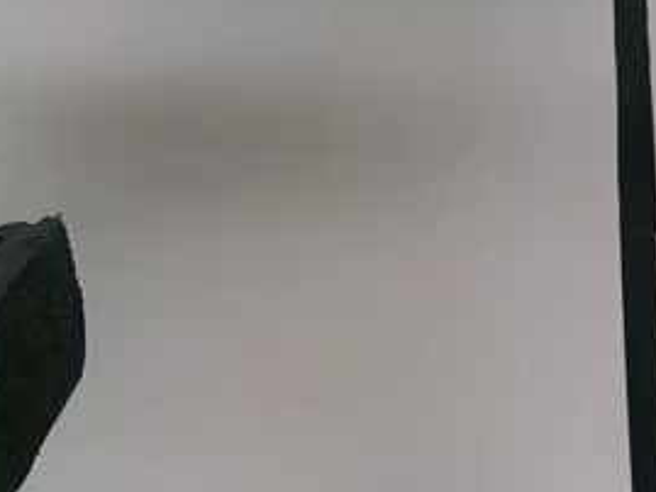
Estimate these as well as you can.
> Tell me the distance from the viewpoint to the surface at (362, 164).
48 centimeters
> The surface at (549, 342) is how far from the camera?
44 centimeters
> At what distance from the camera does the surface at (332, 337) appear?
45 centimeters
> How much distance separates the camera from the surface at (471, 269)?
46 centimeters
